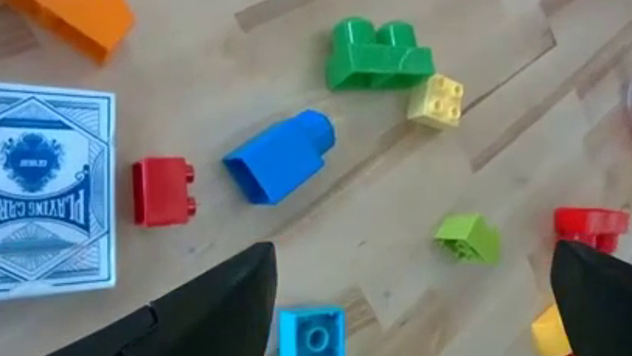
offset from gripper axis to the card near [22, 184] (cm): left 16.1, down 2.2
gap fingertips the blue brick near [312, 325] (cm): 19.1
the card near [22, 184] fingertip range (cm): 19.2
